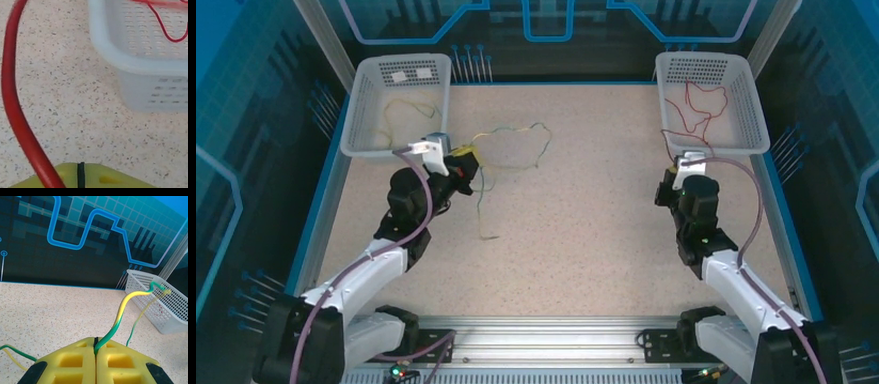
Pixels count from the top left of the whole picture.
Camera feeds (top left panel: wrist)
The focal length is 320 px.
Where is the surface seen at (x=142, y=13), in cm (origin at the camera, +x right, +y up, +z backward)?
(6.2, 10.4, -40.2)

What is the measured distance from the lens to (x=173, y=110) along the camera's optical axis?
29.9 cm

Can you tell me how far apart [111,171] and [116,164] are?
195mm

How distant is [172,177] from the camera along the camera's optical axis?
272mm

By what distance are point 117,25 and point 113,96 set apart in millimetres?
106

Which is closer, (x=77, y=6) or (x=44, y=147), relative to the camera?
(x=44, y=147)

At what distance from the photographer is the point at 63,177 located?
8.2cm

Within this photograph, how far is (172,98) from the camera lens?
0.884ft

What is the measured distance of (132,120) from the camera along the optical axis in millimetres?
305

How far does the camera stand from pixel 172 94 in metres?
0.260

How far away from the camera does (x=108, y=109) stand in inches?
12.30

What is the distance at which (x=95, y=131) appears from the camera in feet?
0.974

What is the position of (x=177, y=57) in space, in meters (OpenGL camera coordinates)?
(0.092, 0.041, -0.353)

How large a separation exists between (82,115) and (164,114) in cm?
7.8

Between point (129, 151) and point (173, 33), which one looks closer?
point (129, 151)

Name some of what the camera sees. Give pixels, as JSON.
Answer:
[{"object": "red cable", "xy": [12, 84]}]

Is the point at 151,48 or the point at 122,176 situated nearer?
the point at 122,176

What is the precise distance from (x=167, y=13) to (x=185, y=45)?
0.061 metres
